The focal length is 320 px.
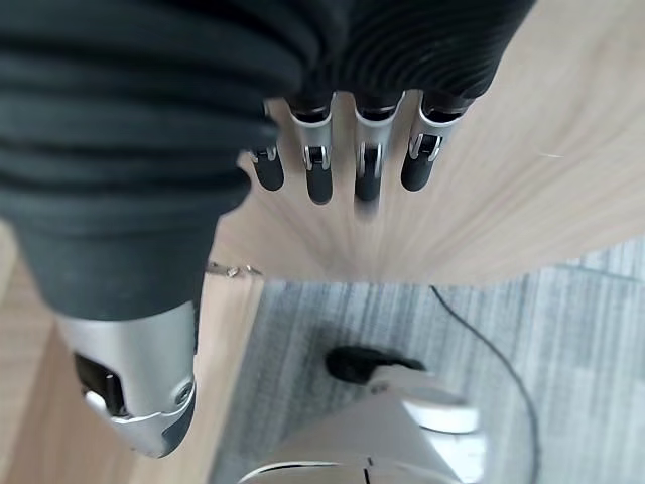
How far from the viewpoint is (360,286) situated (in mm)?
579

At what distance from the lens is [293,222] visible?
0.868 ft

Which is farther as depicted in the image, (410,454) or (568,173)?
(410,454)

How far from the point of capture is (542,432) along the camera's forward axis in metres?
0.512

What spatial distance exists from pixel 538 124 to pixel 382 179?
0.239 feet

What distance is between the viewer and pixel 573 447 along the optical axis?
50.4cm

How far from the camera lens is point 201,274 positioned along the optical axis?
0.070 meters

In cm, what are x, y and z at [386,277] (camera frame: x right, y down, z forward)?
(13.2, 3.4, 52.7)

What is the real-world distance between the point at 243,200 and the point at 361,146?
0.097m

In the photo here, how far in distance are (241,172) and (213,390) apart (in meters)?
0.524

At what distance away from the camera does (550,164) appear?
145 mm

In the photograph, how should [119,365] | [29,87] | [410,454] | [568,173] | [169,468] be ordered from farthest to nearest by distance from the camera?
[169,468] > [410,454] > [568,173] > [119,365] > [29,87]

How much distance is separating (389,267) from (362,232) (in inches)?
7.01

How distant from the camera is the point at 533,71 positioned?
0.095 m

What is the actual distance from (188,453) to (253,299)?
25.6cm

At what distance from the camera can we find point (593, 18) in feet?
0.248

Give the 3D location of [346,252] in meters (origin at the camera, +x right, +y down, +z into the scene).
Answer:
(0.046, -0.005, 0.369)

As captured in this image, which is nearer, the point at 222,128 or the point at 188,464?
the point at 222,128

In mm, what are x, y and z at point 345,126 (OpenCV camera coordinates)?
(18, -62, 150)

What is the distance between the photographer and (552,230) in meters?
0.225

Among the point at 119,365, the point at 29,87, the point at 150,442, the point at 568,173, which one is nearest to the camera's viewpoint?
the point at 29,87

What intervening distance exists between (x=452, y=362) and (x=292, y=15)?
593 millimetres

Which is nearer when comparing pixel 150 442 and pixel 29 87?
pixel 29 87
